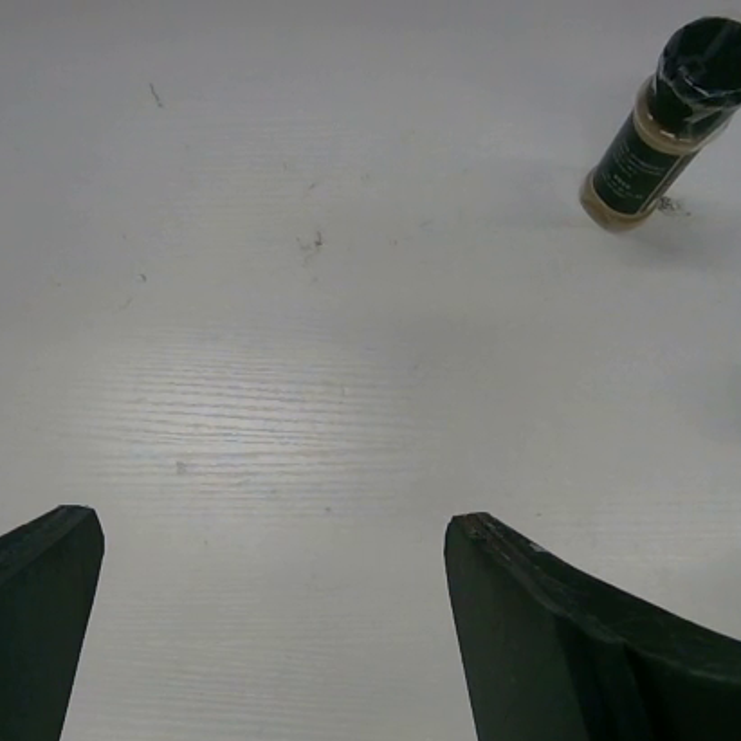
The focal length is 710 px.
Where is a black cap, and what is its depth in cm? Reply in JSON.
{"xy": [713, 64], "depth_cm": 27.9}
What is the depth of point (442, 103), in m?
0.397
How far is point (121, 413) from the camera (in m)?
0.355
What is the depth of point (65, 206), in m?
0.384
